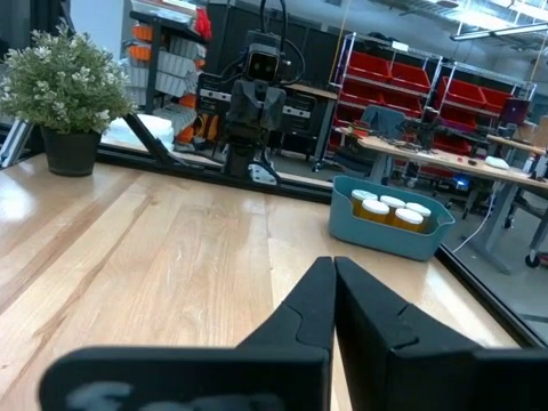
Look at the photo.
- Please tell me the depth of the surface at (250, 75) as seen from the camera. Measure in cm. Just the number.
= 58.8
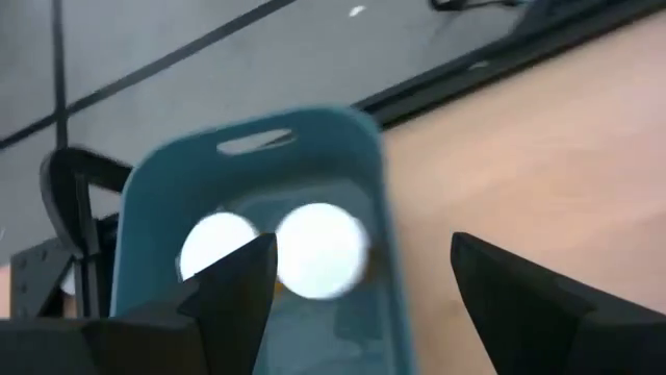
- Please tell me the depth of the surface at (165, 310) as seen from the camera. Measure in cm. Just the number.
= 6.0
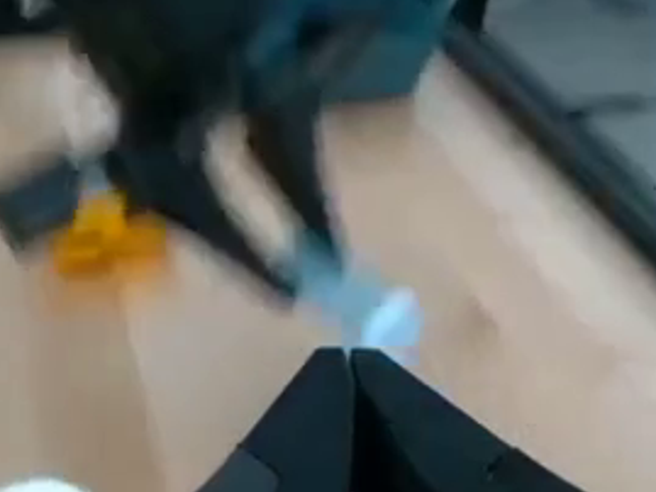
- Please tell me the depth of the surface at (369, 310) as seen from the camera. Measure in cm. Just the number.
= 27.7
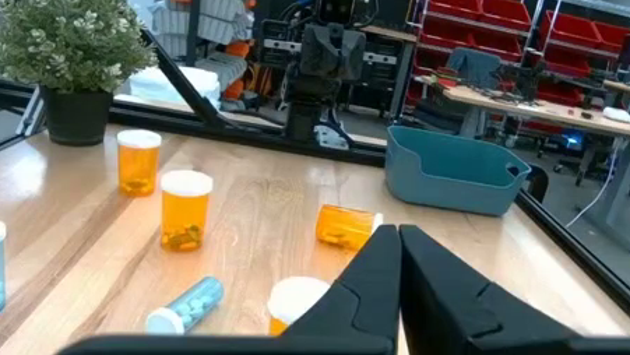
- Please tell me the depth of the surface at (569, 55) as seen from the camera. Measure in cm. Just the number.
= 387.1
